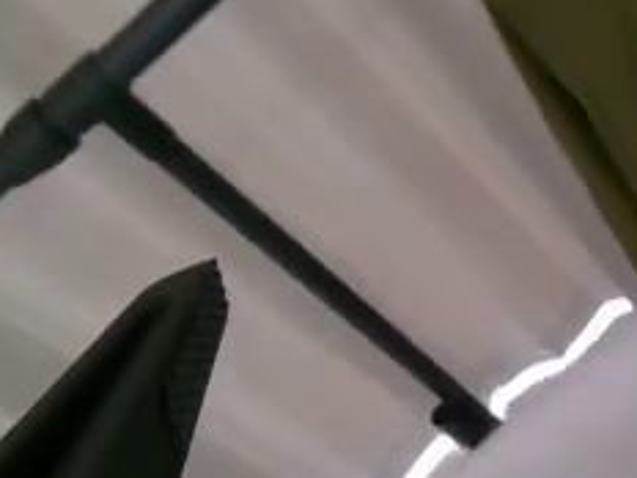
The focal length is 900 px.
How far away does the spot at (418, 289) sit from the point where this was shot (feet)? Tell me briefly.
About 5 ft.
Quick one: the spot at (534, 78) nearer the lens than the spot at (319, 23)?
yes
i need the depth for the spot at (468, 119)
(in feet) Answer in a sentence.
Its depth is about 4 ft.
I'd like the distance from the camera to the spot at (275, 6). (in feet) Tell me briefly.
4 ft or so.
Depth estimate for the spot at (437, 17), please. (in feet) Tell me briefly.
4 ft from the camera.
